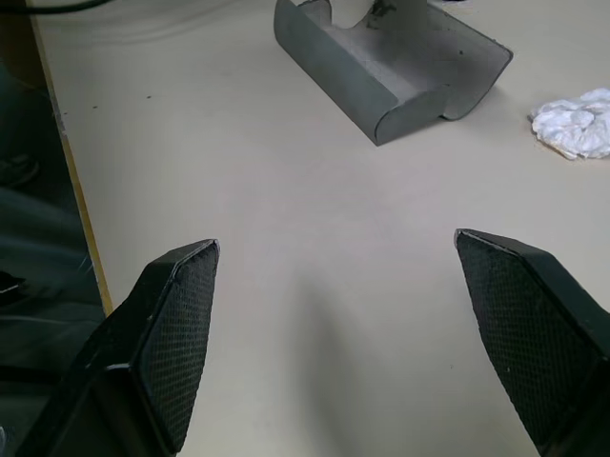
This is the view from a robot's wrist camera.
1. Estimate the camera's range to pixel (511, 119). I need it in centimeters. Digits only.
26.9
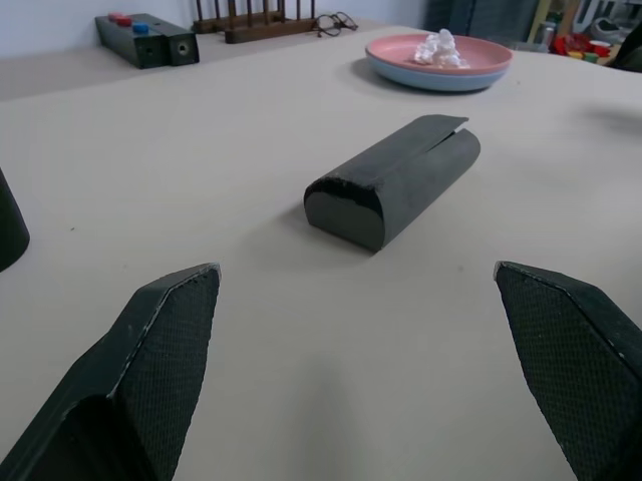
2. Estimate the camera's range to pixel (379, 224). I need it in centimeters. Digits only.
22.2
